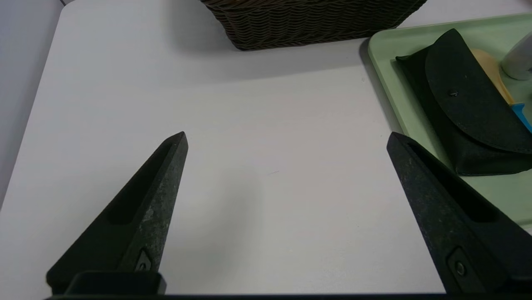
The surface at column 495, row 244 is 19.2 cm above the table.
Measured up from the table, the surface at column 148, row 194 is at 18.5 cm.
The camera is 26.3 cm above the table.
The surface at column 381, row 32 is 1.7 cm above the table.
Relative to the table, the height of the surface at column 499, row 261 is 19.5 cm.
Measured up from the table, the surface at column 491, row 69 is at 1.9 cm.
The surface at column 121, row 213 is 18.9 cm above the table.
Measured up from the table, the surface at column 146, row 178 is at 18.1 cm.
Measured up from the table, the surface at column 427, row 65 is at 3.4 cm.
